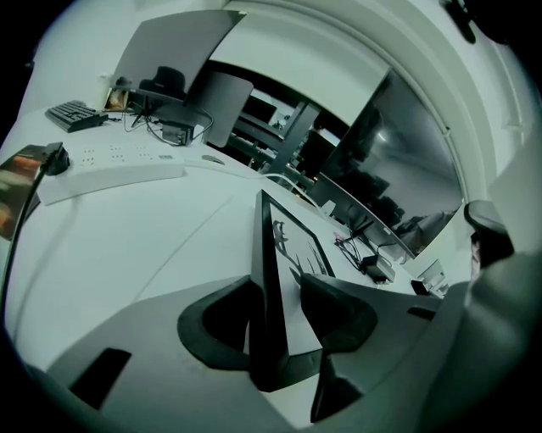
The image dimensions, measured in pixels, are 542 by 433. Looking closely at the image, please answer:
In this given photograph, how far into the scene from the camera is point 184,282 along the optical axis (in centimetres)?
8.5

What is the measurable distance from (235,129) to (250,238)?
2.456 ft

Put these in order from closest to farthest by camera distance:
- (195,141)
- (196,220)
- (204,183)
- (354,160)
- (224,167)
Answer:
(196,220) < (204,183) < (354,160) < (224,167) < (195,141)

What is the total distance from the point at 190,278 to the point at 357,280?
28.1 centimetres

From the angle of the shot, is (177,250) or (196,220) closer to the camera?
(177,250)

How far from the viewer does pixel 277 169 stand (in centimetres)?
71.2

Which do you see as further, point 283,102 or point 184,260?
point 283,102

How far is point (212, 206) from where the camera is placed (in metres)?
0.177

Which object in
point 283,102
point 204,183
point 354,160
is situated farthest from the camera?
point 283,102

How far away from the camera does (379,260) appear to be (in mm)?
229

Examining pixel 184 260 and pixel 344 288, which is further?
pixel 184 260

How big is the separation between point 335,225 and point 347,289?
0.396 metres

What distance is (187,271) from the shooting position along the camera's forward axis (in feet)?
0.308

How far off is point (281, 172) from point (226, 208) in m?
0.591

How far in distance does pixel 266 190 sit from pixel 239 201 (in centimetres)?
13.5

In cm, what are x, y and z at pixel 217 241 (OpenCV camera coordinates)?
(-6.0, 2.8, 13.7)

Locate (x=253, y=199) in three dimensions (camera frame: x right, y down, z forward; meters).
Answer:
(-0.037, -0.035, 0.261)

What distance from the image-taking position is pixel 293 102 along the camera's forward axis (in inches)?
21.27

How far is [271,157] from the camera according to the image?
0.734 metres

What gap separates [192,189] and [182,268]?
13.3 cm

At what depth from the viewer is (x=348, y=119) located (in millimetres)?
495

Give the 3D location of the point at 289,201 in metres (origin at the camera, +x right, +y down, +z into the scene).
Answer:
(0.055, -0.045, 0.372)

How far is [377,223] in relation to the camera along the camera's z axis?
318mm
